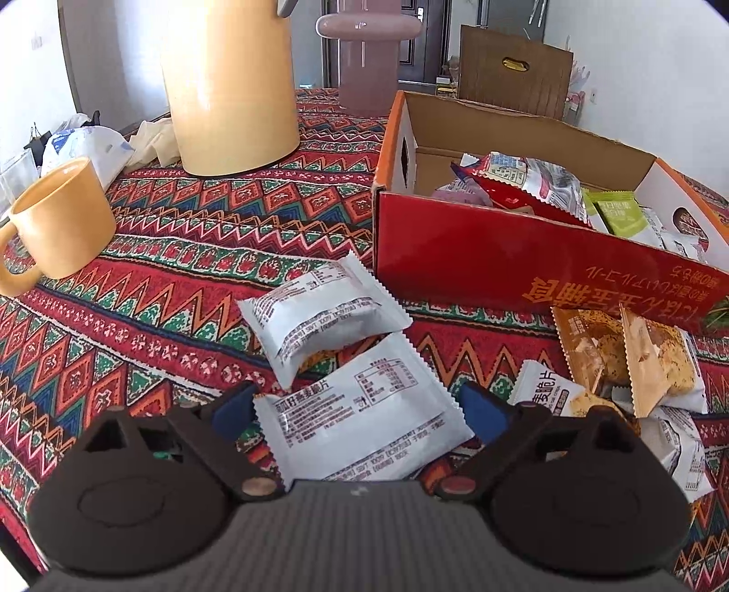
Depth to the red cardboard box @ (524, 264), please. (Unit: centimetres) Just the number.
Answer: 16.0
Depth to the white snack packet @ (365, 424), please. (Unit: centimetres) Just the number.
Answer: 13.2
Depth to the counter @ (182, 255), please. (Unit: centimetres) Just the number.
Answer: 22.6
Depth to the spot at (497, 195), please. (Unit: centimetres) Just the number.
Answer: 16.9
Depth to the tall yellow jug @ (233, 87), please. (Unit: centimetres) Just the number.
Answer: 24.8
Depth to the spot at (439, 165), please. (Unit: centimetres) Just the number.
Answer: 32.0
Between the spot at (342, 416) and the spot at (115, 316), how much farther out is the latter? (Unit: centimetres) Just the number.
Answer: 5.3
